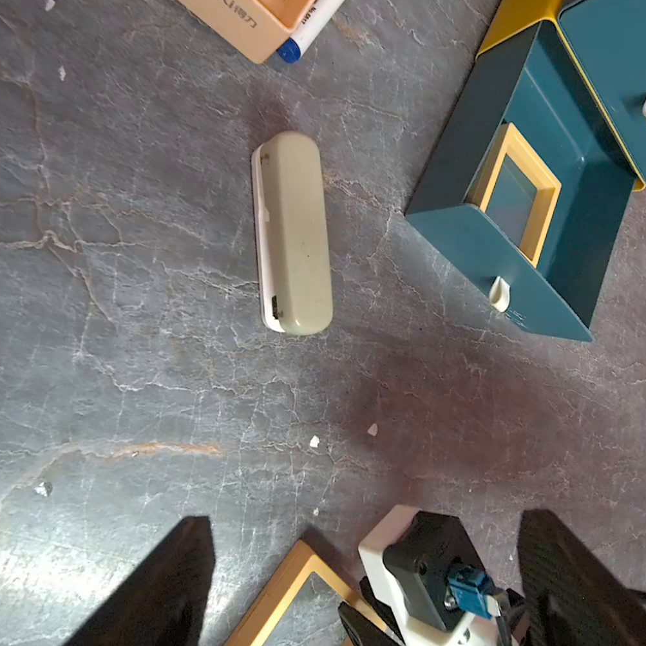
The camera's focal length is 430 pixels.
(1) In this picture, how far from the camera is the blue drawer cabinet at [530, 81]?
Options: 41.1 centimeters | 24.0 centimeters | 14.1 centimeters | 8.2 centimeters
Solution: 41.1 centimeters
